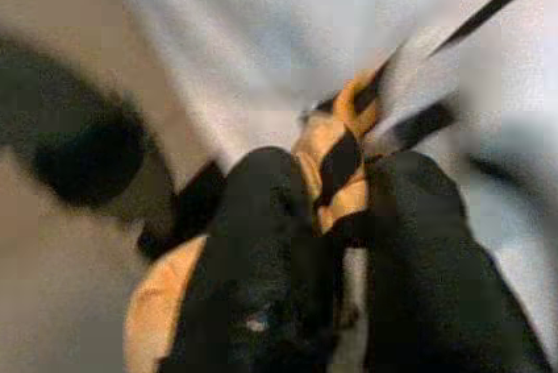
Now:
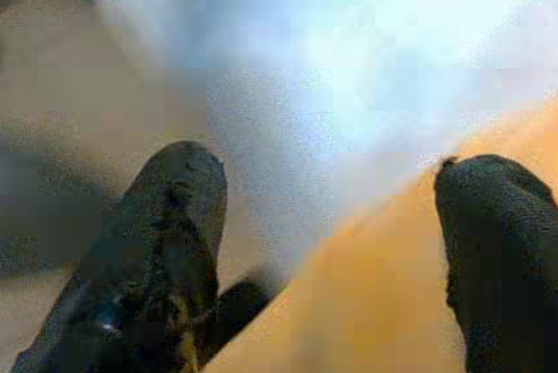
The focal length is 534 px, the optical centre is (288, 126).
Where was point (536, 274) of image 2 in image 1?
on the gripper
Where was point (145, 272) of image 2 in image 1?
on the gripper
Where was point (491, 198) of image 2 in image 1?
on the gripper
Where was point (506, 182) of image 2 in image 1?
on the gripper
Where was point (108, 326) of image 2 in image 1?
on the gripper
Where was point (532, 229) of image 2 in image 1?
on the gripper
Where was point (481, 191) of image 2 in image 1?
on the gripper
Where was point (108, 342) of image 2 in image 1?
on the gripper
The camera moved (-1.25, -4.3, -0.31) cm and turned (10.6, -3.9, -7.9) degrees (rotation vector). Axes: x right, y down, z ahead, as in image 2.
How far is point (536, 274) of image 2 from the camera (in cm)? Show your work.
Match in image 1: it moves with the camera, so can't triangulate
Depth ≈ 6.8 cm
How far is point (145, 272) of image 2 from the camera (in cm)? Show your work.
Match in image 1: it moves with the camera, so can't triangulate
Depth ≈ 6.5 cm
